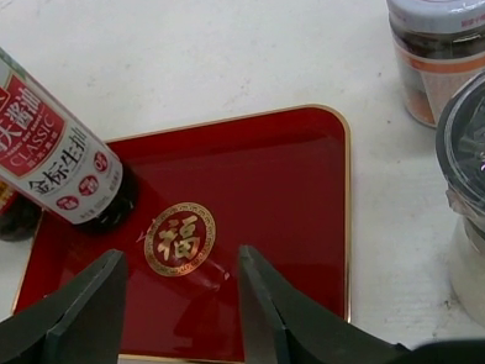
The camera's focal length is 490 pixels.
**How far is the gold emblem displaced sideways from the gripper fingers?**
6 millimeters to the left

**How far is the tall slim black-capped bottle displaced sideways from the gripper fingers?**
99 millimeters to the left

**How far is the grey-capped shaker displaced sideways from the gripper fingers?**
122 millimeters to the right

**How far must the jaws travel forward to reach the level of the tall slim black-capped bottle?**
123 millimeters

